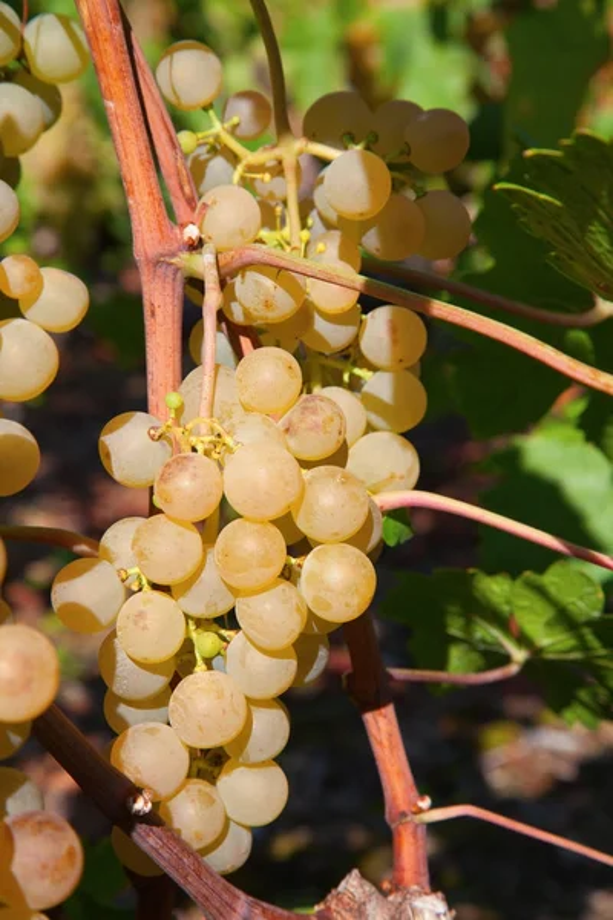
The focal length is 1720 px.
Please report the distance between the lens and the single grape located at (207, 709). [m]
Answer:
Close to 0.324m.
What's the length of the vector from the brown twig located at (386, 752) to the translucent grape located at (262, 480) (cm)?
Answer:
~9.6cm
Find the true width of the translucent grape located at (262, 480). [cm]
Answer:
1.5cm or so.
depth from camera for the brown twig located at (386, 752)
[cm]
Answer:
The camera is 38.7cm from the brown twig located at (386, 752).
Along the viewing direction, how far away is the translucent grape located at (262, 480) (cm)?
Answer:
Roughly 31.8cm from the viewpoint.
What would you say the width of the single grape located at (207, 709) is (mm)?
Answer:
Roughly 15mm.
